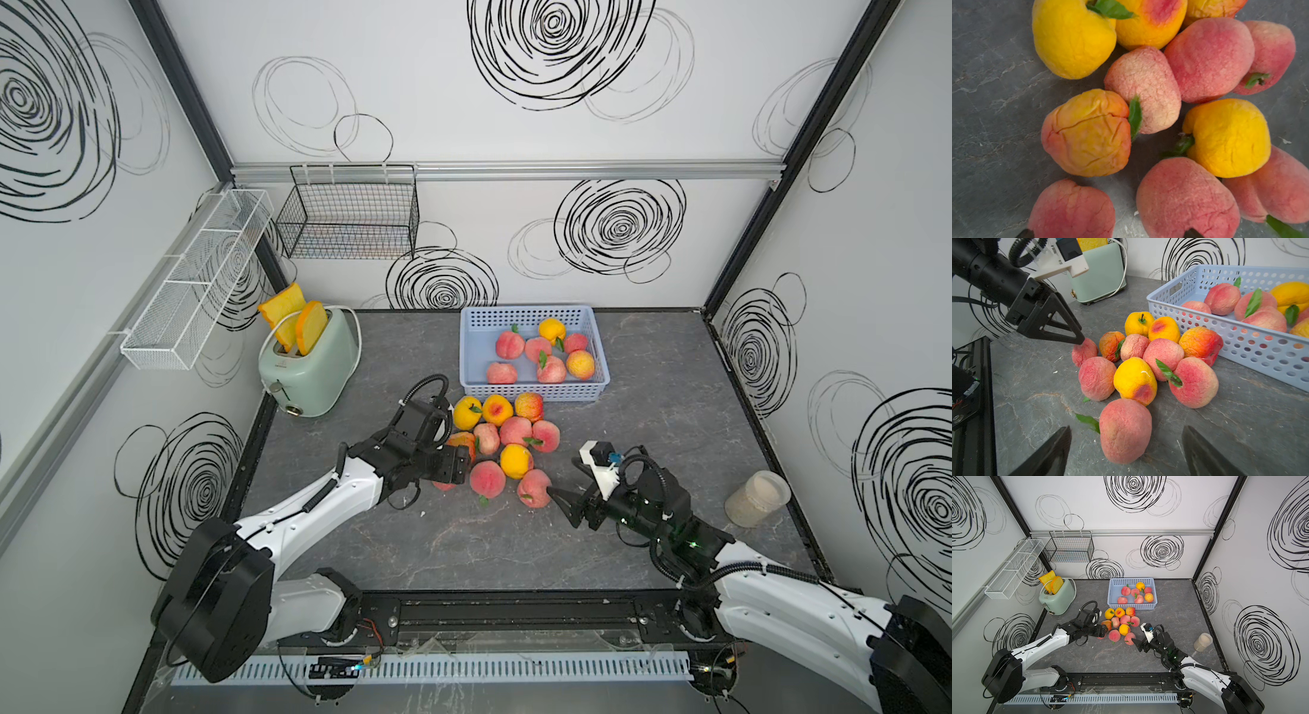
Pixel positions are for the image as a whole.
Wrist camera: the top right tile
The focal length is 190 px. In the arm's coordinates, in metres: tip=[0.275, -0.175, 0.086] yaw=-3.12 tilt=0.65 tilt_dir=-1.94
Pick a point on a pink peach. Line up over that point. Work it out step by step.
Pink peach: pixel (1072, 227)
Going straight down, the gripper lands at: (1096, 219)
Offset right in the image ≈ -0.016 m
Offset up in the image ≈ -0.002 m
Image right, in the arm's axes = (cos(yaw), sin(yaw)) = (cos(-3.12), sin(-3.12)) = (-1.000, -0.022)
Image up, in the arm's axes = (-sin(yaw), cos(yaw)) = (0.022, -1.000)
Move = offset right × image right + offset up × image up = -0.016 × (-1.000, -0.022) + (-0.002) × (0.022, -1.000) = (0.016, 0.002) m
Target = tip + move = (0.275, -0.175) + (0.016, 0.002) = (0.291, -0.173) m
Distance to move = √(0.016² + 0.002²) = 0.016 m
Lined up before the move (within 0.02 m)? 0.016 < 0.02, so yes
